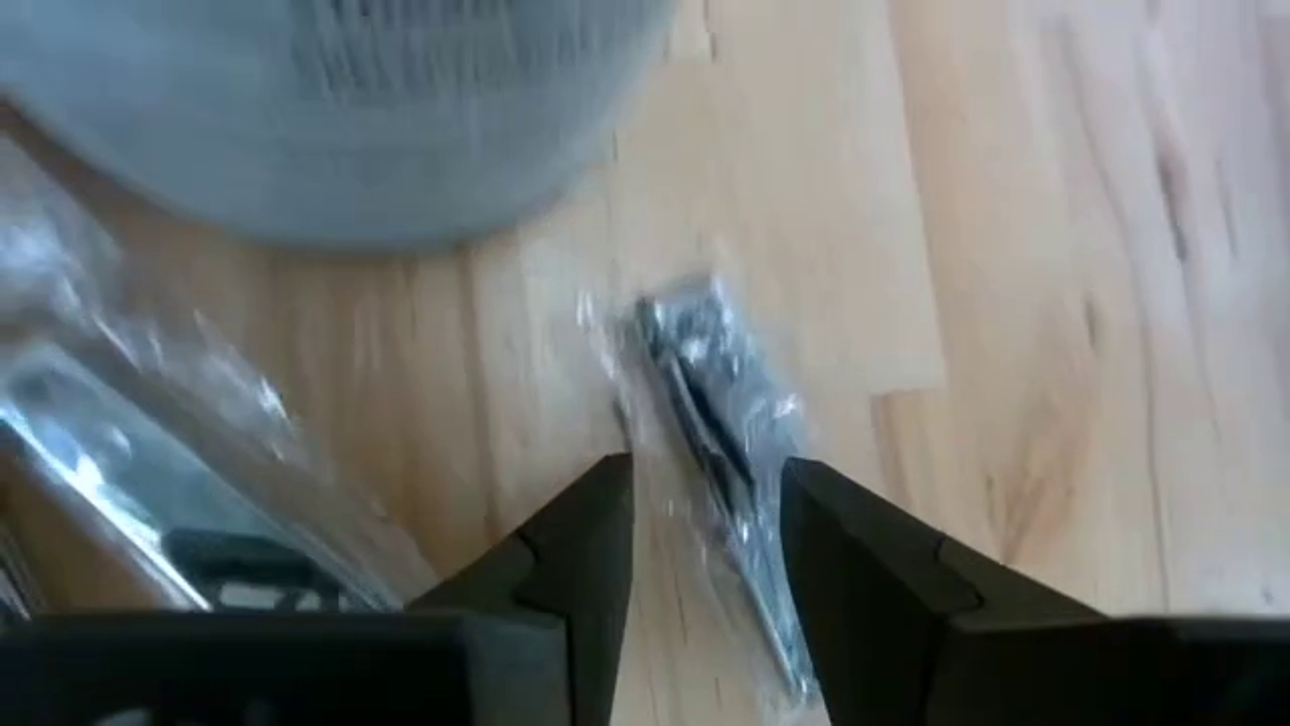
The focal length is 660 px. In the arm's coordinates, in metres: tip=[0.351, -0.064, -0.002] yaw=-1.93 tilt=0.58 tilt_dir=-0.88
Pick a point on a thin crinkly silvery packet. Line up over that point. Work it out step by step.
Thin crinkly silvery packet: at (710, 412)
Where the gripper would land: (684, 474)
Gap right in the picture: about 0.004 m
Gap up in the picture: about 0.011 m
Picture right, in the arm's axes = (cos(yaw), sin(yaw)) = (cos(-1.93), sin(-1.93)) = (-0.352, -0.936)
Picture up, in the arm's axes = (-sin(yaw), cos(yaw)) = (0.936, -0.352)
Move = gap right * picture right + gap up * picture up = 0.004 * (-0.352, -0.936) + 0.011 * (0.936, -0.352) = (0.009, -0.008) m
New position = tip + move = (0.351, -0.064) + (0.009, -0.008) = (0.360, -0.072) m
Length of the move = sqrt(0.009^2 + (-0.008)^2) = 0.012 m
Lined up before moving (within 0.02 m)? 0.012 < 0.02, so yes
